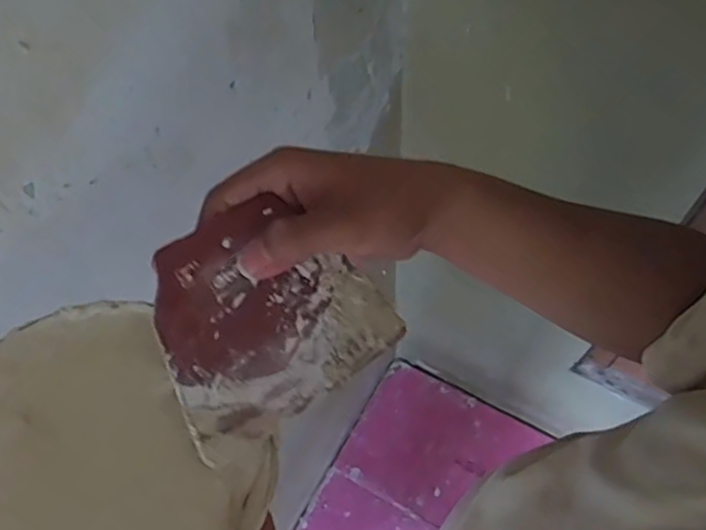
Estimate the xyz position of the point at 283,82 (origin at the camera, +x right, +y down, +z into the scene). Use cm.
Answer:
(-5.6, -14.7, 52.6)

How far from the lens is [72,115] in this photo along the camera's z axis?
0.346 metres

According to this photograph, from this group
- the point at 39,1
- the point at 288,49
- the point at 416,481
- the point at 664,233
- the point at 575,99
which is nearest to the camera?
the point at 39,1

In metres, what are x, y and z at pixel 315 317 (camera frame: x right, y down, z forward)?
(-0.019, 0.027, 0.341)

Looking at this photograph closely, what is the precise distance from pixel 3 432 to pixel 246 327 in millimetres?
120

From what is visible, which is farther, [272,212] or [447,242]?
[447,242]

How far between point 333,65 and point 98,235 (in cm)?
28.9

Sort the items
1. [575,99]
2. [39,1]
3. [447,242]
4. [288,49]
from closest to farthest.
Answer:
[39,1] → [447,242] → [288,49] → [575,99]

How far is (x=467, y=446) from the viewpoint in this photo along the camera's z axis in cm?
147.4

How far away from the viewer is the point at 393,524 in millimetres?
1409

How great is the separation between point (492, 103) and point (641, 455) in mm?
513

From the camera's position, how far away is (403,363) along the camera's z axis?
156.5cm

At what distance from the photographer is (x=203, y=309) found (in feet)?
1.045

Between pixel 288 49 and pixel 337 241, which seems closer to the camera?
pixel 337 241

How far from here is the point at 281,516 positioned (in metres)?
1.400

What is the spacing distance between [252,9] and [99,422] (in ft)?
0.955

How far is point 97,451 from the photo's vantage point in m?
0.305

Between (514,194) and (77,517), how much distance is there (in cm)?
29.1

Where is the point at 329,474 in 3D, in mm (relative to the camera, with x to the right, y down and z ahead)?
(-51, 461, 1440)

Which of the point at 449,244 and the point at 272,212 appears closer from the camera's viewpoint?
the point at 272,212

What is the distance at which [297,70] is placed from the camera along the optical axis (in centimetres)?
54.1

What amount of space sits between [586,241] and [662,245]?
5.4 centimetres

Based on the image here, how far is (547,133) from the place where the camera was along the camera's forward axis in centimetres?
76.4
